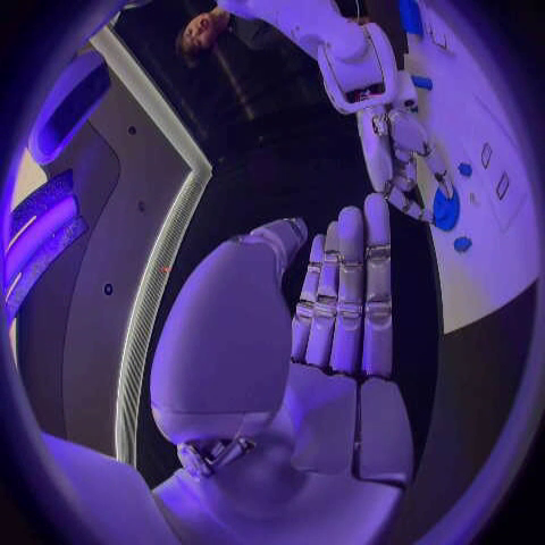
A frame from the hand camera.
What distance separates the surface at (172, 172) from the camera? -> It's about 100.5 cm away.
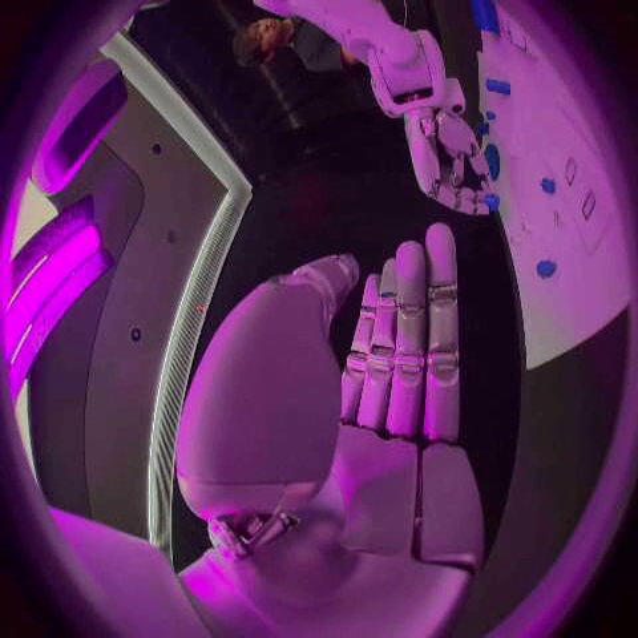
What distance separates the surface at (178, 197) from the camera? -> It's about 82.9 cm away.
